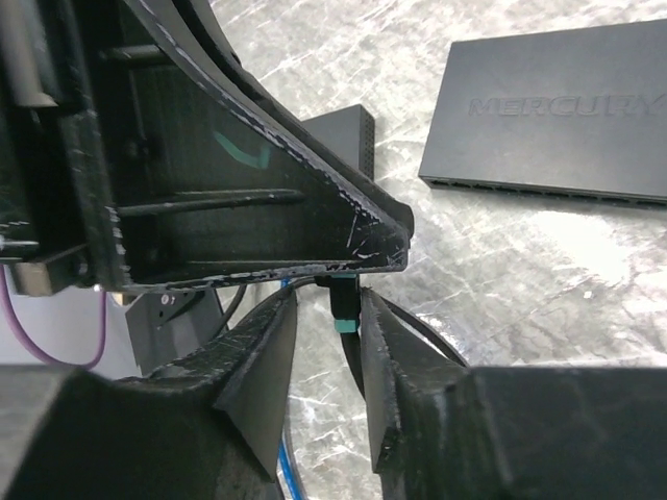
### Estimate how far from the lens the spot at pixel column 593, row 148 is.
222 mm.

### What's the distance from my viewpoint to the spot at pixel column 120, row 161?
107 mm.

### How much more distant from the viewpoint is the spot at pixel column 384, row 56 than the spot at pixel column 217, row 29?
214 mm.

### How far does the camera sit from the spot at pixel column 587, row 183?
220 mm.

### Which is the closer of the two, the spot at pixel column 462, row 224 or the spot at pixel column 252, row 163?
The spot at pixel column 252, row 163.

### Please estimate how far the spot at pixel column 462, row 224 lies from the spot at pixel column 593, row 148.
88 mm.

